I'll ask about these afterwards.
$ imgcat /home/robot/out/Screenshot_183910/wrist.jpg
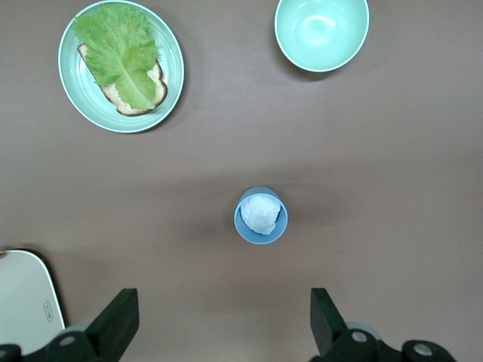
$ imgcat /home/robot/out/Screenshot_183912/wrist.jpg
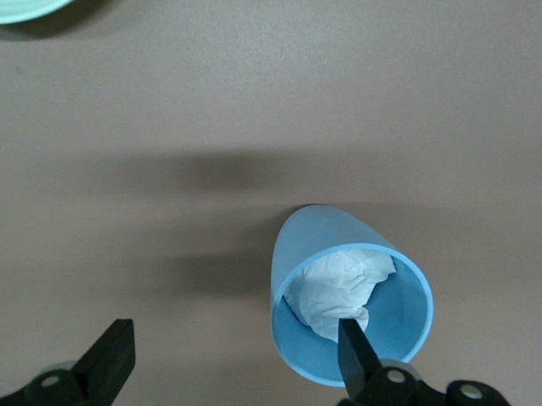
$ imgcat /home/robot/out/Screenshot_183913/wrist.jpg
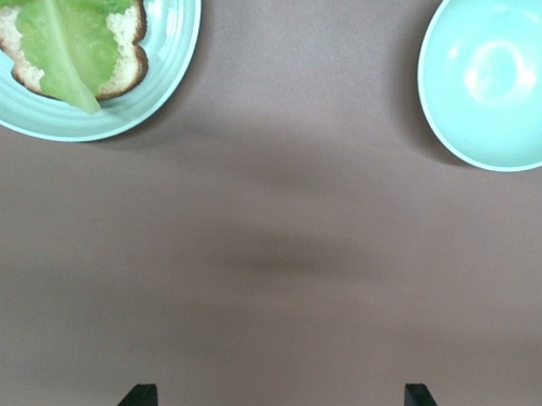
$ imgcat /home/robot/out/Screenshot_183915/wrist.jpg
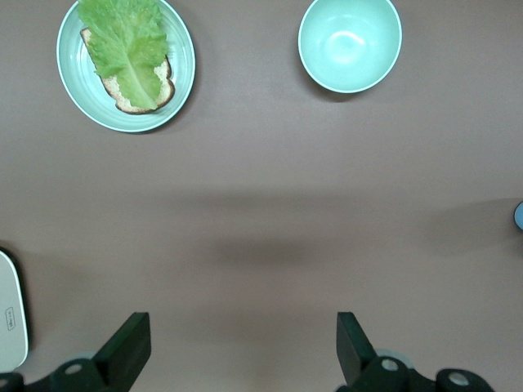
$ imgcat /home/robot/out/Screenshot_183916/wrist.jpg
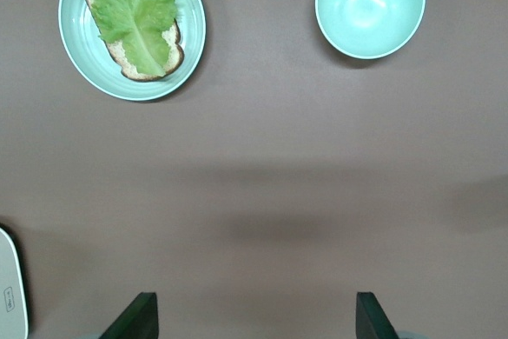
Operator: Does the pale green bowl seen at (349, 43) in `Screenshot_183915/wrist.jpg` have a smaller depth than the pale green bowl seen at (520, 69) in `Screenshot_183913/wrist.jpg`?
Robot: no
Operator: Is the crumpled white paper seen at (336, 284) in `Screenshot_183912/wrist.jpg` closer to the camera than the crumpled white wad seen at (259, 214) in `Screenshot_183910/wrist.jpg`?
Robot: yes
